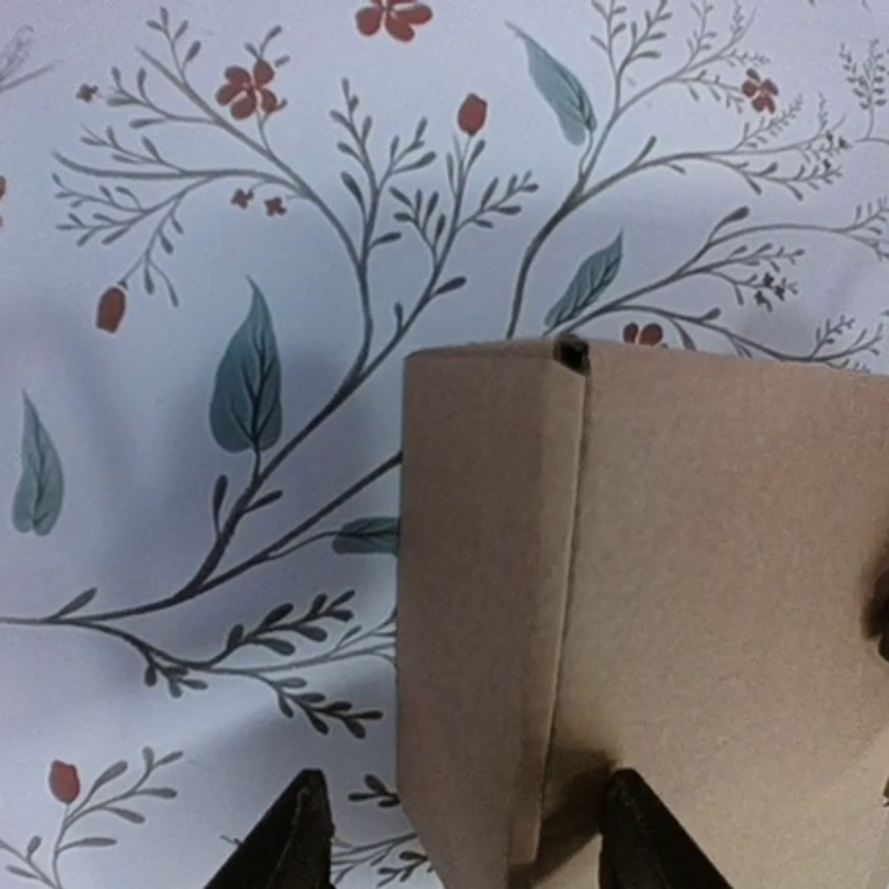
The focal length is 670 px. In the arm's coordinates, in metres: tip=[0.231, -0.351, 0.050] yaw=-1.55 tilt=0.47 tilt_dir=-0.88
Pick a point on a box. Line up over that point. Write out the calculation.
Box: pixel (656, 539)
Where the gripper would land: (459, 792)
Offset right in the image ~ 0.024 m
Offset up in the image ~ 0.043 m
Image right, in the arm's axes = (cos(yaw), sin(yaw)) = (cos(-1.55), sin(-1.55)) = (0.021, -1.000)
Image up, in the arm's axes = (-sin(yaw), cos(yaw)) = (1.000, 0.021)
Move = offset right * image right + offset up * image up = 0.024 * (0.021, -1.000) + 0.043 * (1.000, 0.021) = (0.044, -0.023) m
New position = tip + move = (0.231, -0.351) + (0.044, -0.023) = (0.275, -0.374) m
Length of the move = sqrt(0.044**2 + (-0.023)**2) = 0.050 m
Lined up before moving (within 0.02 m)? 0.050 >= 0.02, so no
